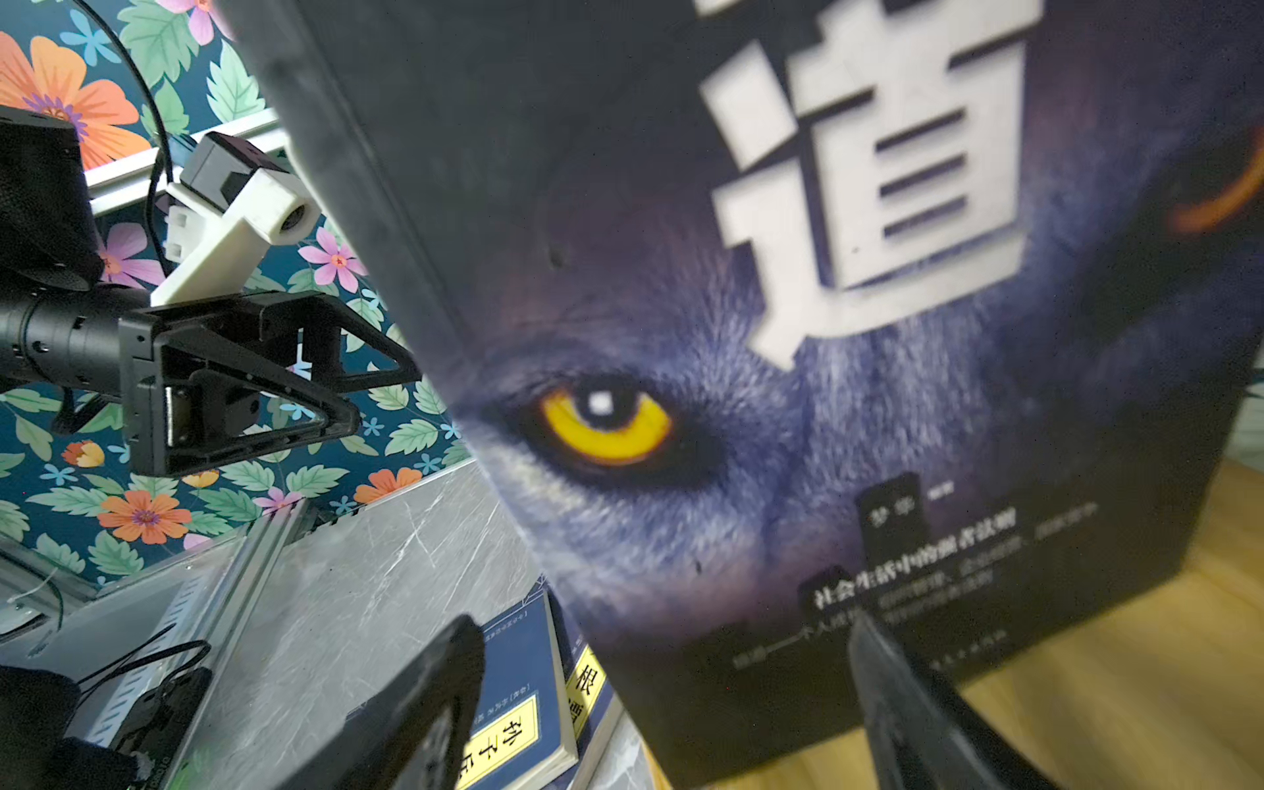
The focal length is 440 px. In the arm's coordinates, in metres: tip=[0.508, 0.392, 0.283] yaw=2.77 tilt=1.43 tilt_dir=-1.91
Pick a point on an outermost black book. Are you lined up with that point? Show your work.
Outermost black book: at (752, 343)
Where the gripper would land if lowered vertically: (655, 635)
Gap right in the image ~ 0.028 m
Gap up in the image ~ 0.014 m
Image right, in the arm's axes = (cos(yaw), sin(yaw)) = (cos(2.77), sin(2.77)) = (-0.932, 0.363)
Image up, in the arm's axes = (-sin(yaw), cos(yaw)) = (-0.363, -0.932)
Move = gap right * image right + gap up * image up = 0.028 * (-0.932, 0.363) + 0.014 * (-0.363, -0.932) = (-0.031, -0.003) m
Target = tip + move = (0.508, 0.392) + (-0.031, -0.003) = (0.477, 0.389) m
Distance to move = sqrt((-0.031)**2 + (-0.003)**2) = 0.031 m
Lined up (within 0.02 m)? 0.031 >= 0.02, so no
